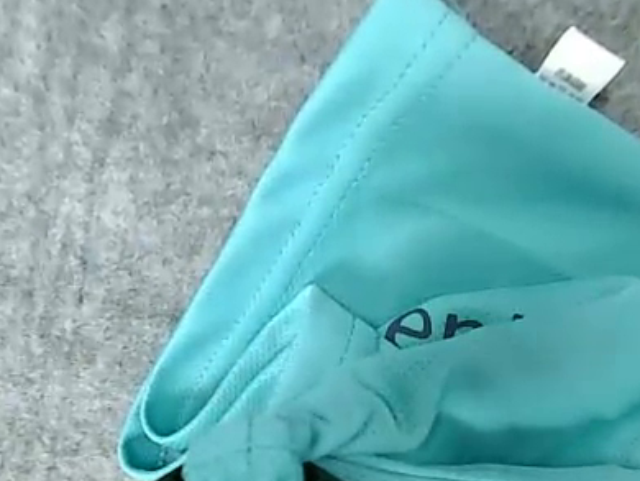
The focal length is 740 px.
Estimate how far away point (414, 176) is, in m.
0.16
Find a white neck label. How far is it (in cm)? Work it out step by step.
Pixel: (575, 68)
Edges: (551, 48), (605, 85)
Apparent span = √((605 − 551)² + (85 − 48)²) = 65 px
Real span ≈ 1.3 cm
Distance = focal length × real span ÷ apparent span = 740 × 1.3 ÷ 65 = 14.8 cm
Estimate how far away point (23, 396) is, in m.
0.20
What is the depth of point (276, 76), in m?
0.16
